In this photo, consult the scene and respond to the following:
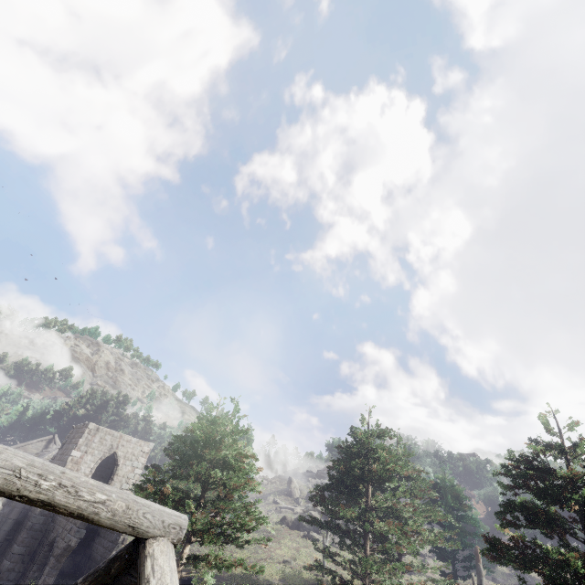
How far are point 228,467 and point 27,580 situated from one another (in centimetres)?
1818

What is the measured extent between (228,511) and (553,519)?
11.7 metres

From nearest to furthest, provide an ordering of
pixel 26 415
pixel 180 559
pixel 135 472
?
pixel 180 559 → pixel 135 472 → pixel 26 415

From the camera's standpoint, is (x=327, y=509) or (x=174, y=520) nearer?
(x=174, y=520)

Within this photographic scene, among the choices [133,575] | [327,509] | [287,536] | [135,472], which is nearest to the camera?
[133,575]

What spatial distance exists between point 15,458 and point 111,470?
108 ft

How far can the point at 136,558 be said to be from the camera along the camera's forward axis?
4.23 m

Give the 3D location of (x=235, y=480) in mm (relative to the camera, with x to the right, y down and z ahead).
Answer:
(-2071, 6808, 10602)

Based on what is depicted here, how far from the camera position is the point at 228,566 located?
9.18 meters

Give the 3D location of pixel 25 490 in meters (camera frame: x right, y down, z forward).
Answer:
(-3.26, 2.41, 3.57)

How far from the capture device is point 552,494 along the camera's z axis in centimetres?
1016

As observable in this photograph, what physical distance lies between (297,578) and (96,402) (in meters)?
49.6

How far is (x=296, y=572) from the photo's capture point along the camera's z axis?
25.9m

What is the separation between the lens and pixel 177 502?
10.5 m

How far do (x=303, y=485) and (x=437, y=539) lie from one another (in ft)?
233

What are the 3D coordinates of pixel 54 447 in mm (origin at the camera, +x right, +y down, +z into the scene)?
(-27653, 17993, 33969)

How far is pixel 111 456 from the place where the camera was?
2925cm

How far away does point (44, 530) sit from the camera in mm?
20594

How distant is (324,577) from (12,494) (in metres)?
33.0

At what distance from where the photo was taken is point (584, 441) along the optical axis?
36.4 feet

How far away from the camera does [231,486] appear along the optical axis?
10.8 m

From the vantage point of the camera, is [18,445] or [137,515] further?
[18,445]

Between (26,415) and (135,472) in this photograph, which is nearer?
(135,472)
